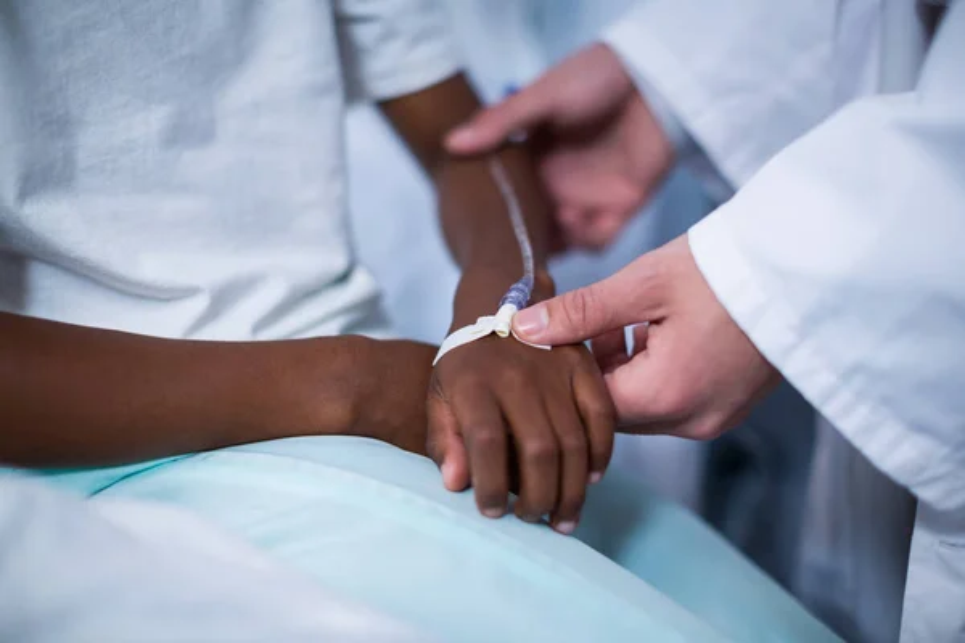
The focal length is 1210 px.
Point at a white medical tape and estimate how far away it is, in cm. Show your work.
Location: (475, 335)
Edge pixels: (439, 346), (550, 346)
Span in pixels = 550 - 439 = 111 px
Physical span ≈ 5.0 cm
Depth = focal length · physical span / span in pixels = 1210 · 5.0 / 111 = 54.5 cm
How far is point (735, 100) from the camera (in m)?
0.697
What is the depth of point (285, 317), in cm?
58.9
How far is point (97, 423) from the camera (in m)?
0.496
